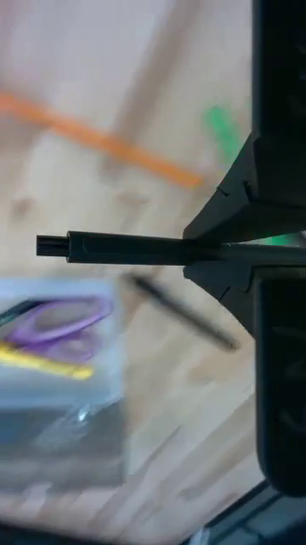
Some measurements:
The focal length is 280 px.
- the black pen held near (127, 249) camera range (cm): 9.1
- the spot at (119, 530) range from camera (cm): 48.8
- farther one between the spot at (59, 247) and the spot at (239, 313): spot at (59, 247)
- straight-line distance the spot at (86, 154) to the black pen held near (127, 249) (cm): 14.6
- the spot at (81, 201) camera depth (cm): 22.2
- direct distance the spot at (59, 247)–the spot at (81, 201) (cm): 14.6
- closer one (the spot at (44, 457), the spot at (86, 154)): spot at (86, 154)
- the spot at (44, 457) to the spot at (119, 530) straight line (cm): 28.4
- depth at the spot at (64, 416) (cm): 31.7
